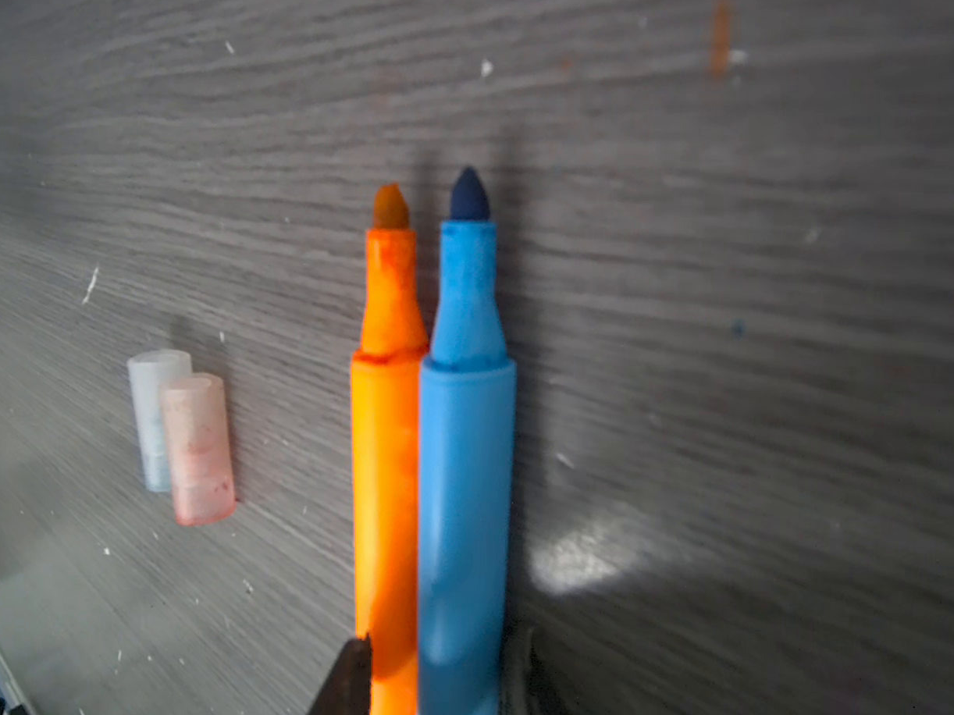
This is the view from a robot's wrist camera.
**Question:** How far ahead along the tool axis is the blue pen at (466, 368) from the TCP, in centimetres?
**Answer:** 0.5 cm

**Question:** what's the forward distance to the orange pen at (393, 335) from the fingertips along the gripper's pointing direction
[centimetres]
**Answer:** 1.6 cm

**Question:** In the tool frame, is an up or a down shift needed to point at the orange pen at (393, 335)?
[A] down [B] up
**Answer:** [B]

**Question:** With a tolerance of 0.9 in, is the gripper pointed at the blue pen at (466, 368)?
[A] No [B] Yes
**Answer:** [A]

